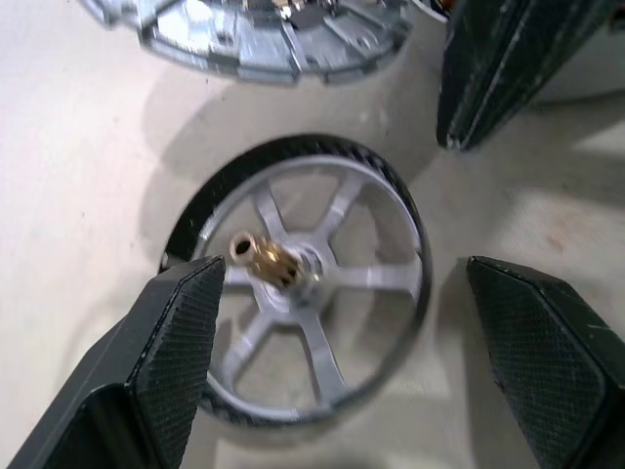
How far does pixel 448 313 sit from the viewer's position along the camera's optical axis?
102 mm

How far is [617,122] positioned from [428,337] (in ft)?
0.258

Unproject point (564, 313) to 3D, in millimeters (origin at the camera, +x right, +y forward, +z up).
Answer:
(46, 68, -14)

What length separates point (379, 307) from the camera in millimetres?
108

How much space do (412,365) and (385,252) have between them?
3.2 cm

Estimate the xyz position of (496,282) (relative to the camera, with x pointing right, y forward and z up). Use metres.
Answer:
(0.043, 0.087, -0.011)

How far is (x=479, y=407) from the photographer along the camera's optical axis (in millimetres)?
94

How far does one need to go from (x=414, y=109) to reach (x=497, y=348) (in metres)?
0.079

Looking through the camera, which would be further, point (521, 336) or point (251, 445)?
point (251, 445)

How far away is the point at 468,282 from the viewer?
103mm

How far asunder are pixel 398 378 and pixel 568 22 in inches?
3.36

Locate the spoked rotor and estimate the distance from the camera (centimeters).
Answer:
[302, 284], 11.0 centimeters

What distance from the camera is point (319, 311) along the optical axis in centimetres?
11.1

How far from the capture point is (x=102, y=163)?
0.201m

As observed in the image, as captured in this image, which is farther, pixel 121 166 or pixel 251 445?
pixel 121 166

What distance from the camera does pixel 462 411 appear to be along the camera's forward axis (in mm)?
95

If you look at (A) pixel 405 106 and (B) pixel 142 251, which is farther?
(B) pixel 142 251

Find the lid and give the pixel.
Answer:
[253,35]

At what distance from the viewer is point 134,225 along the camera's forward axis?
172 mm
